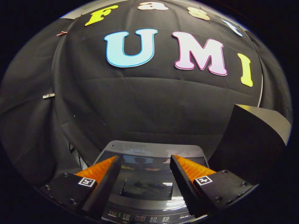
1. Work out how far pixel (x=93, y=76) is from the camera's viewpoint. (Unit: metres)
0.524 metres
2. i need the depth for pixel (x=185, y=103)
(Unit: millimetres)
563 millimetres
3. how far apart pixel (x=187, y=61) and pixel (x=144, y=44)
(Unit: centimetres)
26.2 centimetres
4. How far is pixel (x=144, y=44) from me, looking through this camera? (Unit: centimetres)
44.7 centimetres
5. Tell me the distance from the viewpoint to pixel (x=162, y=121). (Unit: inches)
24.2 inches
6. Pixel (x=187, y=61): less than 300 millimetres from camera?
no
